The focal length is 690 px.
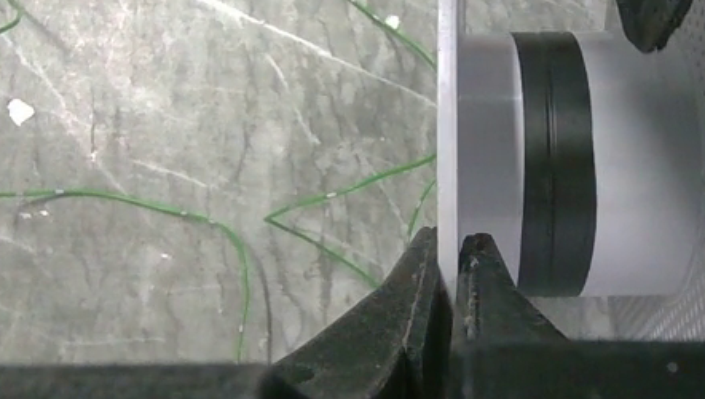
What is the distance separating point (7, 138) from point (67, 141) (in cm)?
2.3

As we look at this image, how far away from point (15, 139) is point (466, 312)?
26.5 cm

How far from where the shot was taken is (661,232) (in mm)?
168

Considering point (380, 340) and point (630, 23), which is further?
point (630, 23)

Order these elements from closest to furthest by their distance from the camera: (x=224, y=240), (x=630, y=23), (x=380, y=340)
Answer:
(x=380, y=340)
(x=630, y=23)
(x=224, y=240)

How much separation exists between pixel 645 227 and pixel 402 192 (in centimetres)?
15.2

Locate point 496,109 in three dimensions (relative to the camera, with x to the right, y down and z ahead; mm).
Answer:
(37, -23, 173)

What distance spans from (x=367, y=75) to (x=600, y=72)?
158 millimetres

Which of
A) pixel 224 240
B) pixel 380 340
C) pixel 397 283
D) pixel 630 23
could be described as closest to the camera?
pixel 380 340

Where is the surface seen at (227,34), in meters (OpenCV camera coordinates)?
(-0.054, -0.074, 0.319)

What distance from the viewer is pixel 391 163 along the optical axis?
31.3 cm

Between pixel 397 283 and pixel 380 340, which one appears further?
pixel 397 283

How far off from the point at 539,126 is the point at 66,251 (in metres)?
0.215

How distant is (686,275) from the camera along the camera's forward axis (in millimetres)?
173

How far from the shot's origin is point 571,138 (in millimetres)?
168

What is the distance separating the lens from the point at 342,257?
308 millimetres

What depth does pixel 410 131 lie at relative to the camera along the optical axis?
1.033 ft

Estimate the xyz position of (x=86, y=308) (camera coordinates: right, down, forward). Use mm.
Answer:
(-104, 43, 305)

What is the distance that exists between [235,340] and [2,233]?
10.2cm

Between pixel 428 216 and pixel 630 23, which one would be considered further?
pixel 428 216

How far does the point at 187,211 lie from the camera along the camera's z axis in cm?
31.0

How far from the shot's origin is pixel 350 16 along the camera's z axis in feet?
1.054

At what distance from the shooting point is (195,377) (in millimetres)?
37
